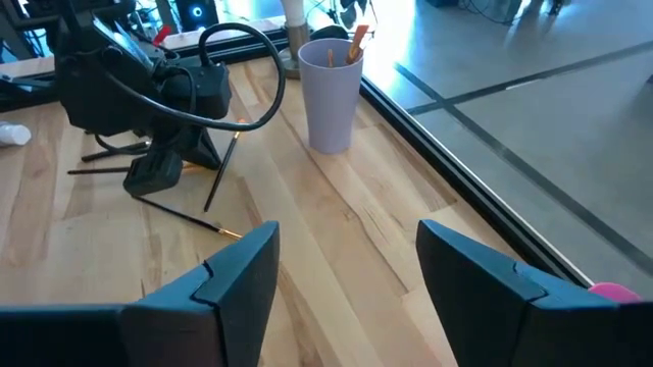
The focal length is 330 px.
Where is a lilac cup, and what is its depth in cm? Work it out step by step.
Position in the image: (332, 93)
Edge pixels: (330, 39), (330, 153)
Apparent size = 153 - 39 = 114 px
True size ~ 14.3 cm
Depth = focal length * true size / apparent size = 330 * 14.3 / 114 = 41.4 cm
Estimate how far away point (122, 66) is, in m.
0.24
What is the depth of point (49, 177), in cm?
42.3
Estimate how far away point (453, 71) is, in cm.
232.9
